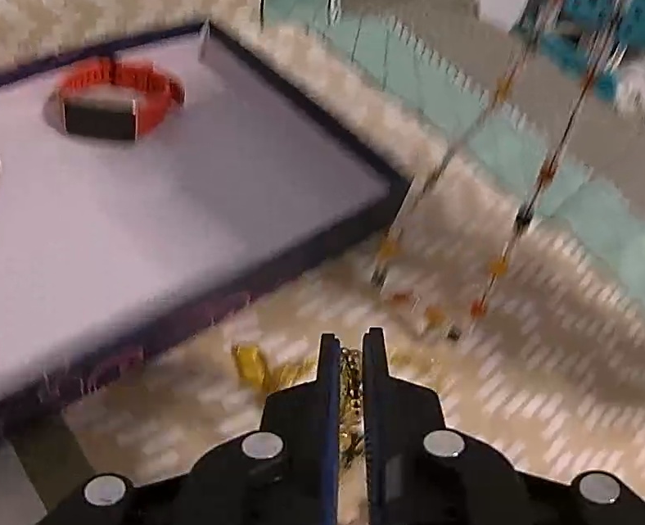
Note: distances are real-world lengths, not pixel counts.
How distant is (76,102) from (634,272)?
341 millimetres

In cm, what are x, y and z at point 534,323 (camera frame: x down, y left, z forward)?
(3.1, -10.4, 23.3)

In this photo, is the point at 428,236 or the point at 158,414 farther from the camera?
the point at 428,236

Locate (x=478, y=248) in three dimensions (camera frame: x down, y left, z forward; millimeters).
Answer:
(-7, -83, 259)

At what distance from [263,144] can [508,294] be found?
15.5cm

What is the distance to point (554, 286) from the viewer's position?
25.3 centimetres

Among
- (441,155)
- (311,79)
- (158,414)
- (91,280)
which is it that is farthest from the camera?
(311,79)

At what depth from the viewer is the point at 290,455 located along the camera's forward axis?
3.22 inches

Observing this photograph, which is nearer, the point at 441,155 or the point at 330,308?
the point at 330,308

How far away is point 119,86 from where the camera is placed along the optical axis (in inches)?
10.79

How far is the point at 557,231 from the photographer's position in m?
0.28

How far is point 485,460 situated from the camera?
7.6 centimetres

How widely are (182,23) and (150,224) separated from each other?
153mm

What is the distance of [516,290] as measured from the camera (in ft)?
0.80

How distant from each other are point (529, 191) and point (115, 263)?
0.25 meters

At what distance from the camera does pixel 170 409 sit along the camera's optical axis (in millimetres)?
170

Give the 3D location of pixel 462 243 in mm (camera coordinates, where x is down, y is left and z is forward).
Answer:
(-9, -74, 259)

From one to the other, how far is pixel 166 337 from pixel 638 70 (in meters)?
1.00

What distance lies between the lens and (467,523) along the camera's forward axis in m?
0.06

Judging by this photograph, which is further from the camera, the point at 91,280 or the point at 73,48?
the point at 73,48

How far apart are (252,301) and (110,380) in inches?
2.61

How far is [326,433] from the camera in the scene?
86mm

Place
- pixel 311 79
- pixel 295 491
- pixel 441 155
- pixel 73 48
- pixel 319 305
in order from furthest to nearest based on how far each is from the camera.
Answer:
pixel 311 79, pixel 441 155, pixel 73 48, pixel 319 305, pixel 295 491
